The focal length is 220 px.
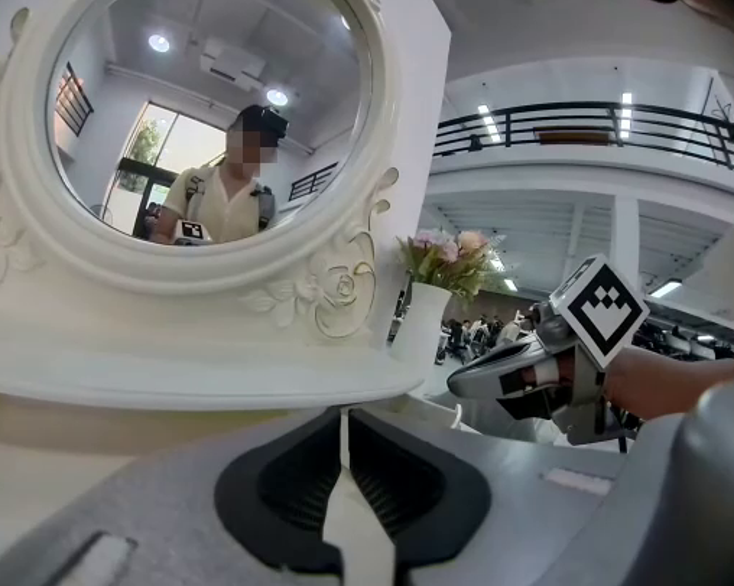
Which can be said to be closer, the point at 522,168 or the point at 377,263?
the point at 377,263

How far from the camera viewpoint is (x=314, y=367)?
243mm

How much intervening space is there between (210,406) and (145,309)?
0.14 m

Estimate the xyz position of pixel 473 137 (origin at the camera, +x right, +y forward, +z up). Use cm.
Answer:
(149.1, 254.4, 212.4)

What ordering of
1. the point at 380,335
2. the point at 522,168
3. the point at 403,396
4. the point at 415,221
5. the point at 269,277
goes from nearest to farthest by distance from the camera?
the point at 269,277 → the point at 403,396 → the point at 380,335 → the point at 415,221 → the point at 522,168

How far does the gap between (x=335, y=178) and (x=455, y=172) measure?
108.36 inches

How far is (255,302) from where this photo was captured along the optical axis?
0.805ft

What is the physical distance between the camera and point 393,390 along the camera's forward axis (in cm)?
25.5

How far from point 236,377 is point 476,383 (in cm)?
21.8

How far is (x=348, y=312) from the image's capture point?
1.150 ft

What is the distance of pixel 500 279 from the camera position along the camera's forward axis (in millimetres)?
3757

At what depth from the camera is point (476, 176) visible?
7.383 ft

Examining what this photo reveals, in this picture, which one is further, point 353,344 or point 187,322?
point 353,344

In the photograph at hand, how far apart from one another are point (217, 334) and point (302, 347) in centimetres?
12.0

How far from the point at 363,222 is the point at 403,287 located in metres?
0.17

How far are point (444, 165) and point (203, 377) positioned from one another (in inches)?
121.43

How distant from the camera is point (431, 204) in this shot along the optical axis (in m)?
3.13

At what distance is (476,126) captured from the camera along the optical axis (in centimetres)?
242.9

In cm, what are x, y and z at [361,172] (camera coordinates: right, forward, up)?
(-0.5, 30.6, 18.1)

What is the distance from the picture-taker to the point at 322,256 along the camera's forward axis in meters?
0.30

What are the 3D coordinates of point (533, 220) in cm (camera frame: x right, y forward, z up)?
(221.6, 250.0, 97.1)

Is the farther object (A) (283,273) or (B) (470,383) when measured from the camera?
(A) (283,273)

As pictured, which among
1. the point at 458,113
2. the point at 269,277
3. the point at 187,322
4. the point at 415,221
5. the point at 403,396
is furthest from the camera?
the point at 458,113
